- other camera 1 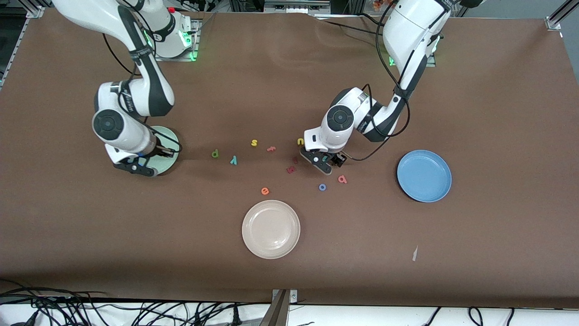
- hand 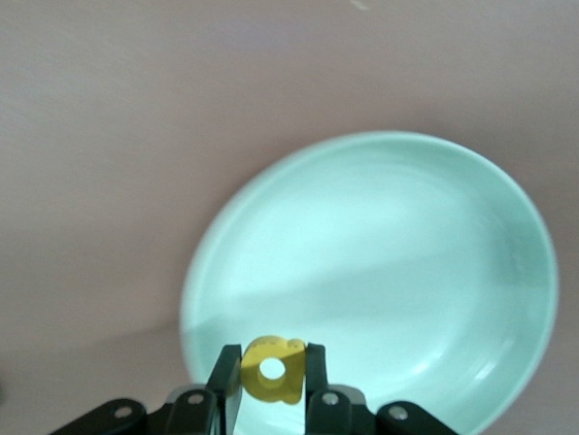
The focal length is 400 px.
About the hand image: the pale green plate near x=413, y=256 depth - 22 centimeters
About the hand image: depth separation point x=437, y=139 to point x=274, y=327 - 4 centimeters
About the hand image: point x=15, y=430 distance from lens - 23 centimeters
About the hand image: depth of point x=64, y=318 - 22 centimeters
